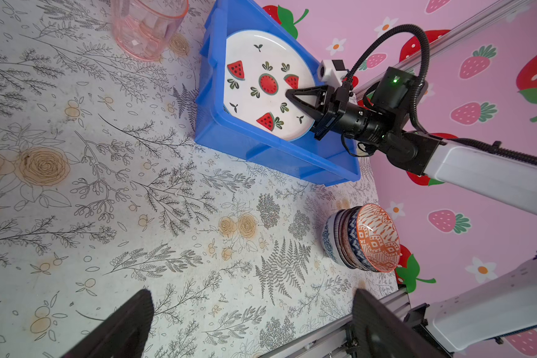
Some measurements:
> To get the pink tumbler located at (148, 19) out of the picture by the shortest sideways route, do I slide it left or right?
[a] left
[b] right
a
> After a horizontal flip of this photo, the gripper would be on which side of the pink tumbler located at (148, 19): left or right?
[a] right
[b] left
b
